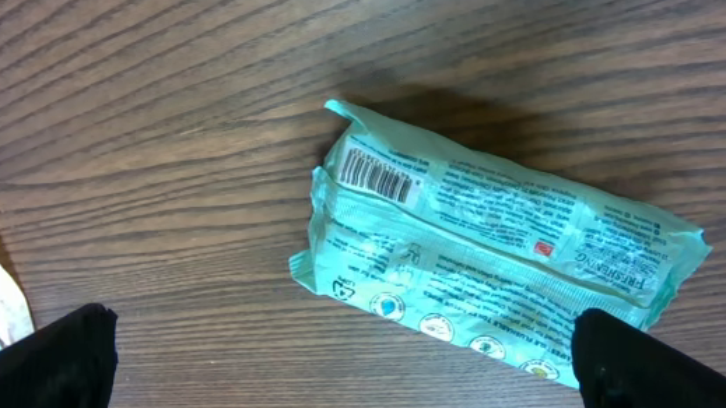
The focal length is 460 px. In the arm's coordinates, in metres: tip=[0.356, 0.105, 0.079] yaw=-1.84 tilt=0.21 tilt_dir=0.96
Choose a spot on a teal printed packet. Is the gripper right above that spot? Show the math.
Teal printed packet: at (469, 245)
Spot straight below the gripper: (391, 207)
Offset right in the picture ≈ 0.025 m
Offset up in the picture ≈ -0.010 m
Picture right, in the arm's axes = (cos(yaw), sin(yaw)) = (cos(-1.84), sin(-1.84)) = (-0.266, -0.964)
Picture up, in the arm's axes = (-sin(yaw), cos(yaw)) = (0.964, -0.266)
Move = offset right × picture right + offset up × picture up = 0.025 × (-0.266, -0.964) + (-0.010) × (0.964, -0.266) = (-0.016, -0.021) m
Target = tip + move = (0.356, 0.105) + (-0.016, -0.021) = (0.340, 0.084) m
Distance to move = √((-0.016)² + (-0.021)²) = 0.026 m
Lined up (within 0.02 m)? 0.026 ≥ 0.02, so no
